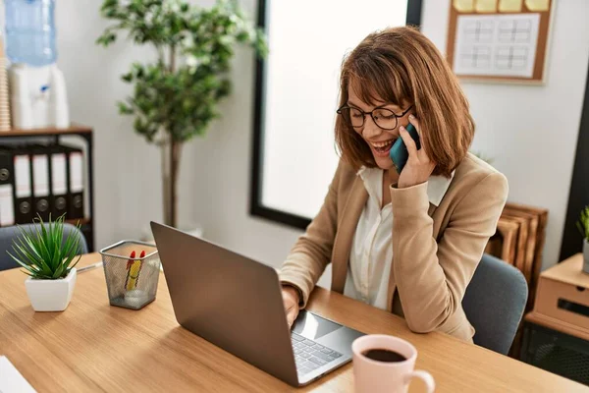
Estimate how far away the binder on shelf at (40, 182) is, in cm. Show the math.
Edges: (40, 153), (43, 219)
Physical size ≈ 28.5 cm
Size in pixels = sqrt((43 - 40)^2 + (219 - 153)^2) = 66 px
Focal length ≈ 570 px
Depth = focal length * physical size / size in pixels = 570 * 28.5 / 66 = 246.1 cm
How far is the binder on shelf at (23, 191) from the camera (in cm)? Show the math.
Edges: (23, 154), (24, 223)
Physical size ≈ 29.5 cm
Size in pixels = sqrt((24 - 23)^2 + (223 - 154)^2) = 69 px
Depth = focal length * physical size / size in pixels = 570 * 29.5 / 69 = 243.7 cm
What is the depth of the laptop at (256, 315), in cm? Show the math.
Edges: (150, 222), (361, 335)
Physical size ≈ 41.0 cm
Size in pixels = sqrt((361 - 150)^2 + (335 - 222)^2) = 239 px
Depth = focal length * physical size / size in pixels = 570 * 41.0 / 239 = 97.8 cm
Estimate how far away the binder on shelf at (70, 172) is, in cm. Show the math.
Edges: (73, 149), (75, 219)
Physical size ≈ 31.7 cm
Size in pixels = sqrt((75 - 73)^2 + (219 - 149)^2) = 70 px
Depth = focal length * physical size / size in pixels = 570 * 31.7 / 70 = 258.1 cm
